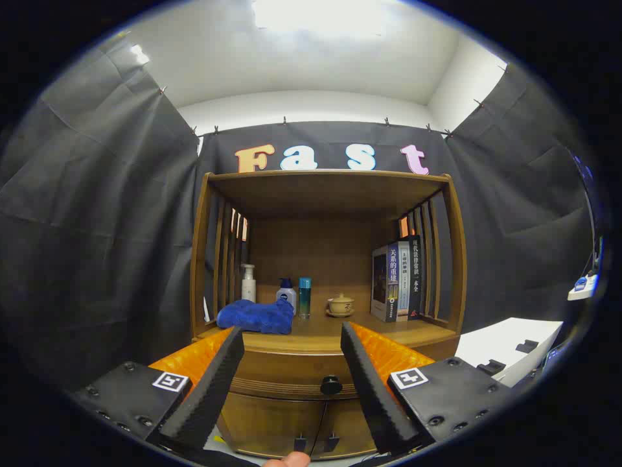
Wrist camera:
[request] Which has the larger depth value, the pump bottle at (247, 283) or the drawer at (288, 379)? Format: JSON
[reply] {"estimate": "pump bottle"}
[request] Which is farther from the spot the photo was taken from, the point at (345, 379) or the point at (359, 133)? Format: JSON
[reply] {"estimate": "point at (359, 133)"}
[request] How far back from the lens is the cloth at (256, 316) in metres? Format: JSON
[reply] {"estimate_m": 0.418}
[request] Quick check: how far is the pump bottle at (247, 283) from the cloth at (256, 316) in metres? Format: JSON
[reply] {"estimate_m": 0.212}
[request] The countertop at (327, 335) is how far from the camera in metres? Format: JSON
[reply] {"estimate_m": 0.445}
